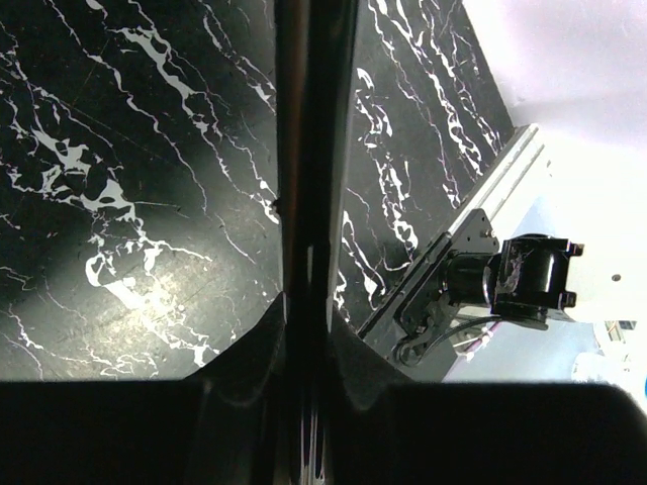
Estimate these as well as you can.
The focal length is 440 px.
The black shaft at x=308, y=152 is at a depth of 7.7 cm.
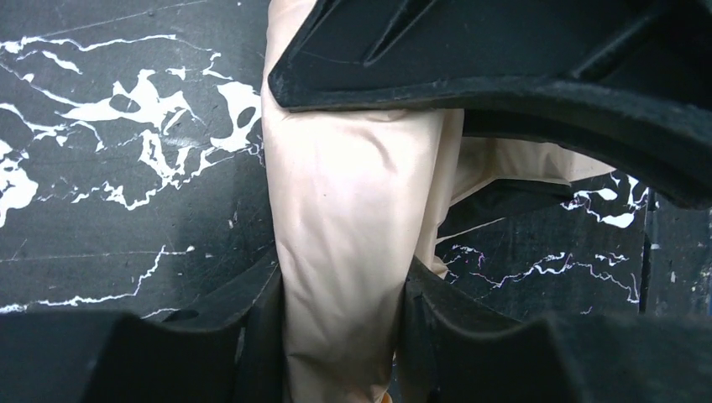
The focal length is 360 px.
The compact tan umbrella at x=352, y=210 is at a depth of 9.7 cm.
